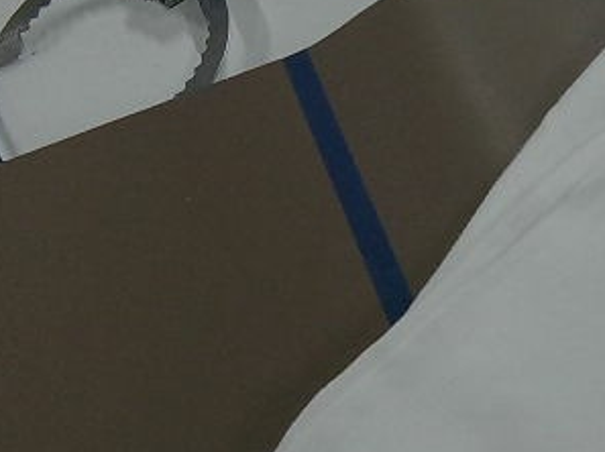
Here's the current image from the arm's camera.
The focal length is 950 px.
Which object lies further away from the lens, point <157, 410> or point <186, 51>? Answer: Point <186, 51>.
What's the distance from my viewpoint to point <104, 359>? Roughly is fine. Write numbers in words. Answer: Thirty-one centimetres.
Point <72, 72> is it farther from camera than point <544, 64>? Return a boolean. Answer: True
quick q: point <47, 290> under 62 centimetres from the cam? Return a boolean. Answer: True
